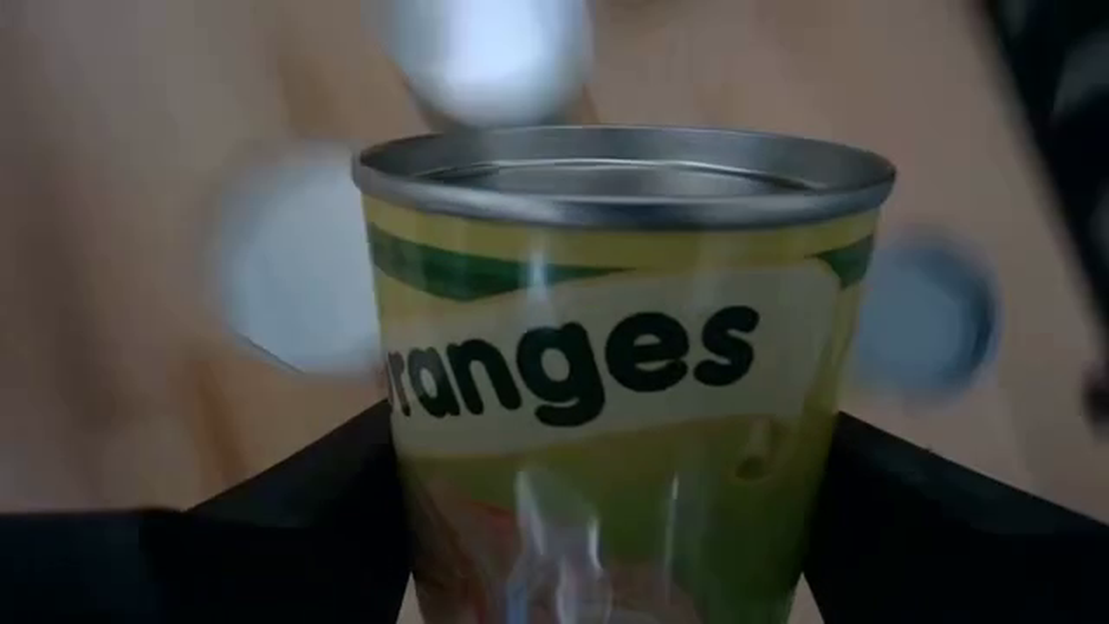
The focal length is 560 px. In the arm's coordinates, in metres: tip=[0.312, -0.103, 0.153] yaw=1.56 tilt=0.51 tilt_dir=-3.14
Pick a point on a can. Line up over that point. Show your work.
Can: at (621, 266)
Going straight down, the gripper lands at: (610, 415)
Error right in the image ≈ -0.003 m
Error up in the image ≈ 0.015 m
Image right, in the arm's axes = (cos(yaw), sin(yaw)) = (cos(1.56), sin(1.56)) = (0.011, 1.000)
Image up, in the arm's axes = (-sin(yaw), cos(yaw)) = (-1.000, 0.011)
Move = error right × image right + error up × image up = -0.003 × (0.011, 1.000) + 0.015 × (-1.000, 0.011) = (-0.015, -0.003) m
Target = tip + move = (0.312, -0.103) + (-0.015, -0.003) = (0.297, -0.106) m
Distance to move = √((-0.015)² + (-0.003)²) = 0.015 m
Lined up before the move (within 0.02 m)? 0.015 < 0.02, so yes
